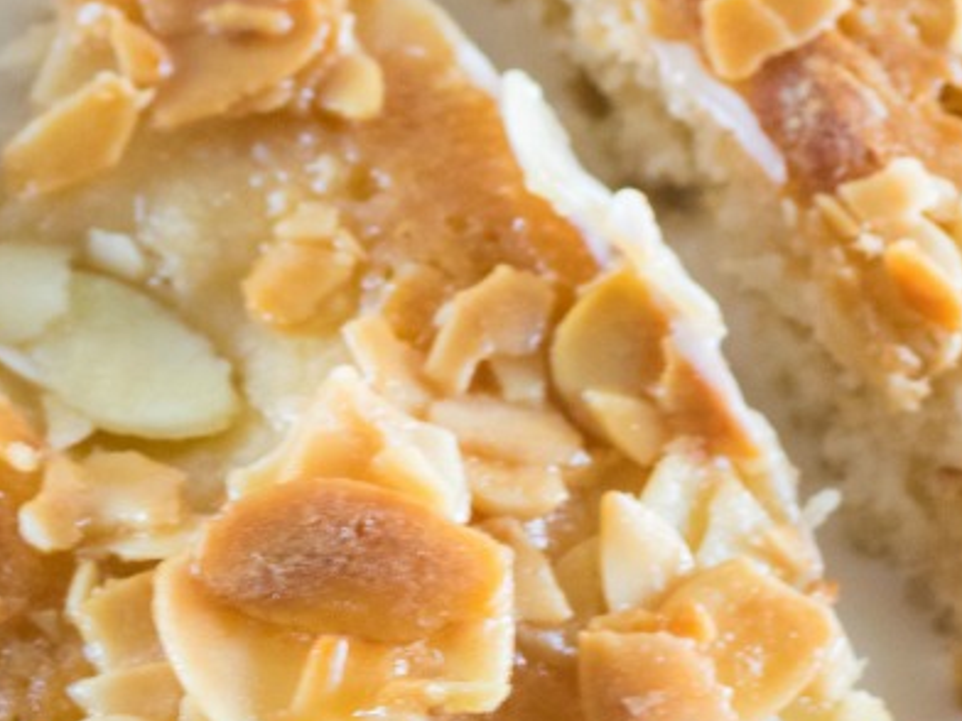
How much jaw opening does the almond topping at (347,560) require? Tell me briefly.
10 mm or so.

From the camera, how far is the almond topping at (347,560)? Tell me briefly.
Looks like 256 mm.

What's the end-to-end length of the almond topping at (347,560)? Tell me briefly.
My estimate is 20 mm.

